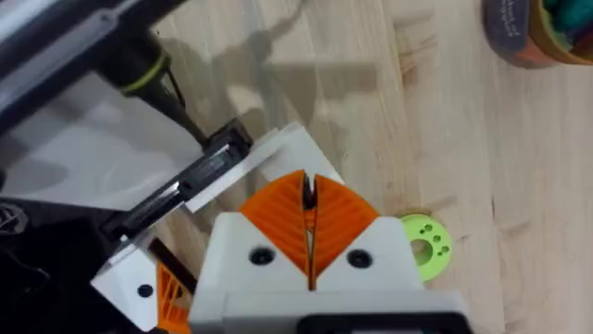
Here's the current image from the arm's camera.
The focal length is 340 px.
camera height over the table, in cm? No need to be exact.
39
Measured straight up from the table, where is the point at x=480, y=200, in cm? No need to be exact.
0
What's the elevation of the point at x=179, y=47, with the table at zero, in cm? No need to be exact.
0
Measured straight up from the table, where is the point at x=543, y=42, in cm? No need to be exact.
8
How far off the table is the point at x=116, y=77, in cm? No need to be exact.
28
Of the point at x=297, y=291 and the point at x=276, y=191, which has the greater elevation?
point at x=297, y=291
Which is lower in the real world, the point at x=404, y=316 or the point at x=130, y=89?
point at x=130, y=89
